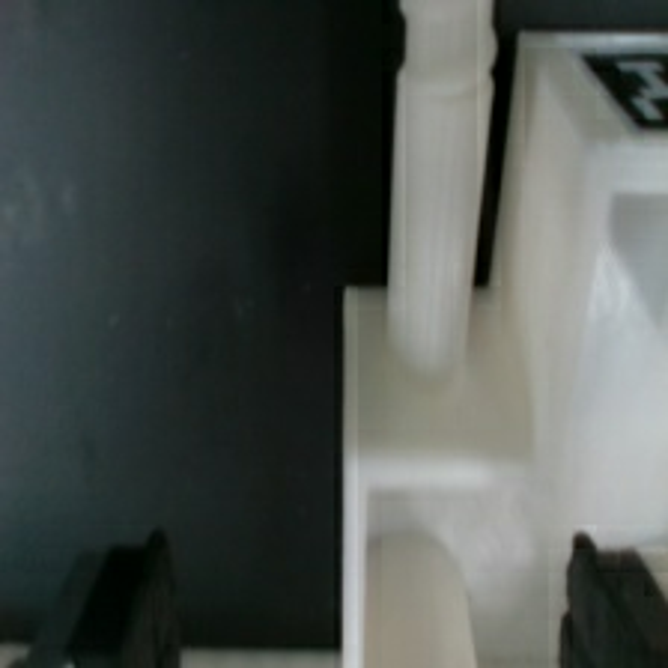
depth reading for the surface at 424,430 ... 80 mm.
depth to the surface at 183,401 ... 111 mm.
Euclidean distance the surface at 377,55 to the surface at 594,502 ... 83 mm.
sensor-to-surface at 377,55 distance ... 86 mm.
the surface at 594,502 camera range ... 118 mm.
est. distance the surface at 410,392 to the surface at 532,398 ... 21 mm.
